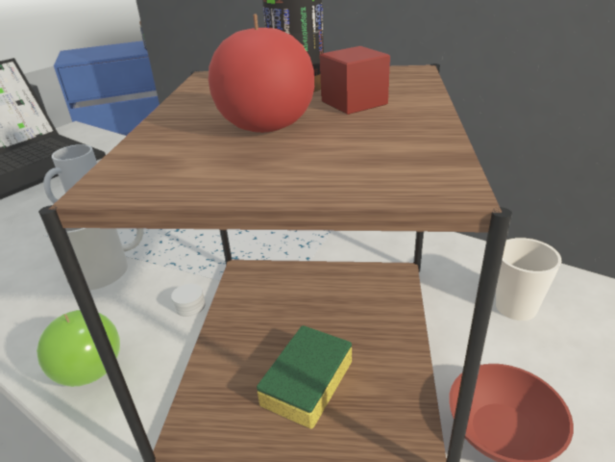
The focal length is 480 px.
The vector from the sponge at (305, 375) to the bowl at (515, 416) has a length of 211 mm.
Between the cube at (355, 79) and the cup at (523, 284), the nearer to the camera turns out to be the cube.
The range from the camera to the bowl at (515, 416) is 472 mm.
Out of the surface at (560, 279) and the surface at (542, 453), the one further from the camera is the surface at (560, 279).
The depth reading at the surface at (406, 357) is 528 mm.
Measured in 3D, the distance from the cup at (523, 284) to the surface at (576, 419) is 146 mm.
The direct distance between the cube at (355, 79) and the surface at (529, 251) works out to 340 mm.
